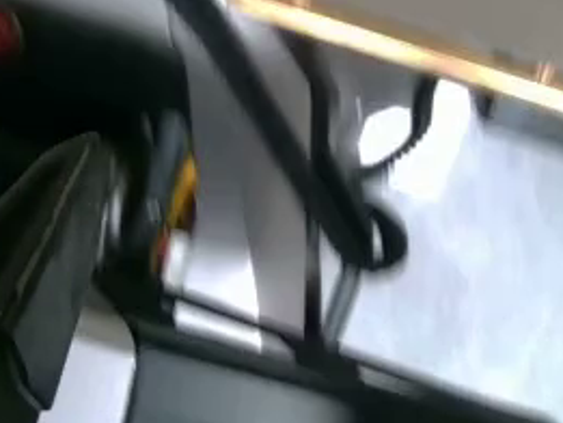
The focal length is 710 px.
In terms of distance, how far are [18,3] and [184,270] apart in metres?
0.221

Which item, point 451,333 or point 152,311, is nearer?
point 152,311

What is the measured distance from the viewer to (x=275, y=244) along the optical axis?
524mm

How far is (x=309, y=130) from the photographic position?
0.486 metres

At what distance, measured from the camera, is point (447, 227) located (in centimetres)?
75.9

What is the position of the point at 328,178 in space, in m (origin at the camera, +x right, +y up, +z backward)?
(0.033, 0.024, -0.500)

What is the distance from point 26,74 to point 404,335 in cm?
51.4

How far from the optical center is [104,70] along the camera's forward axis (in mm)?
486

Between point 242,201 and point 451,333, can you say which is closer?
point 242,201

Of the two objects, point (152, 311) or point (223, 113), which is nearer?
point (152, 311)

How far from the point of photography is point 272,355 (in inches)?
12.50

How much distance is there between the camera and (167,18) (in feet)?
1.520

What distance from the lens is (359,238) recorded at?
52.1cm

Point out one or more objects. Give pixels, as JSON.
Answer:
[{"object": "gold handle", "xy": [417, 52]}]

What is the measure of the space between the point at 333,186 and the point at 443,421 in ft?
0.724

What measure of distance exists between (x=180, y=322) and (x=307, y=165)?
0.196 metres

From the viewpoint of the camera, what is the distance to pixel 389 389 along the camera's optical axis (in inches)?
12.40

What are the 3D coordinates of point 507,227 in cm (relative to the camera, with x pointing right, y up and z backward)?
(24.4, -1.8, -75.3)
